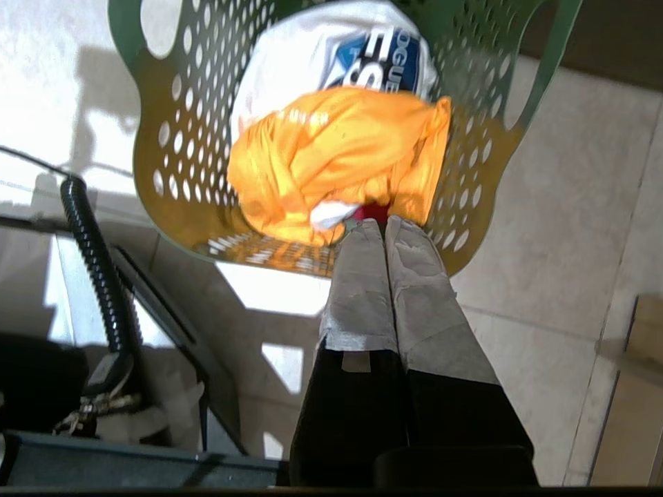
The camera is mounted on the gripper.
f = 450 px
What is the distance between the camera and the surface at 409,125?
~19.6in
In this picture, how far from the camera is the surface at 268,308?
~25.1in
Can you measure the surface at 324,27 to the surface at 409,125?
~6.4in
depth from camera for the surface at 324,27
~21.0in
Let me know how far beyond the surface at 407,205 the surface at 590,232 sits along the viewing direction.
~6.1in
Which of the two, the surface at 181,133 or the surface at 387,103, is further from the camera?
The surface at 387,103
